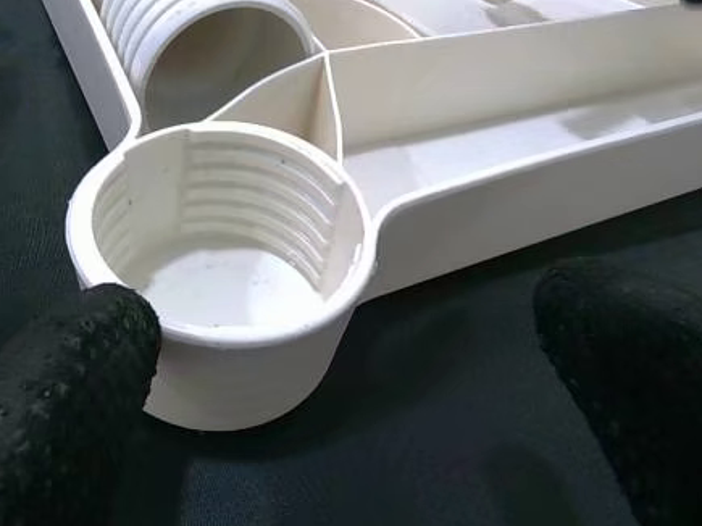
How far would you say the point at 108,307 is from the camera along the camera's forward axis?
85 mm

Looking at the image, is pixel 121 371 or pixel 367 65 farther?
pixel 367 65

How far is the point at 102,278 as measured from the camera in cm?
10.5

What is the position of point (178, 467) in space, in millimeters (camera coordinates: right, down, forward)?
(-33, 39, 123)

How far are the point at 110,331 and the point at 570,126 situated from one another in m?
0.195

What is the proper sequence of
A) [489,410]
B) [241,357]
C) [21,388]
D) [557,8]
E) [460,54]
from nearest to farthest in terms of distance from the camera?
1. [21,388]
2. [241,357]
3. [489,410]
4. [460,54]
5. [557,8]

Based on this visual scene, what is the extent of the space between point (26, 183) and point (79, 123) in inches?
1.06

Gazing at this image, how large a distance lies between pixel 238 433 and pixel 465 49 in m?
0.128

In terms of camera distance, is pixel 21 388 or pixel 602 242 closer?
pixel 21 388

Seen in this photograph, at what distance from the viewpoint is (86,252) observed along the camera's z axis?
4.24 inches

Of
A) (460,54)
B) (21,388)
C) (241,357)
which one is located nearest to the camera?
(21,388)

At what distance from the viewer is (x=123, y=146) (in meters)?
0.127

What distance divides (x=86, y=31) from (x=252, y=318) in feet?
0.277

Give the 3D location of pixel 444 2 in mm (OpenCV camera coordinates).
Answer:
(40, -111, 277)

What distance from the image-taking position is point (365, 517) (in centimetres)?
12.6

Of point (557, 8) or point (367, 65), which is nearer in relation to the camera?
point (367, 65)

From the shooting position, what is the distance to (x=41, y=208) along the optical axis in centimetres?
15.3

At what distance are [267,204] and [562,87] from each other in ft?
0.446

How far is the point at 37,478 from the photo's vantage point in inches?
2.38

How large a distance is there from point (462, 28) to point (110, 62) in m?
0.166

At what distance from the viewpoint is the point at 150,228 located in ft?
0.469

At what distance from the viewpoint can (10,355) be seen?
70mm

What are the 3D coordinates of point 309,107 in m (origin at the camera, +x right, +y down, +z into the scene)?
(-0.011, -0.040, 0.167)
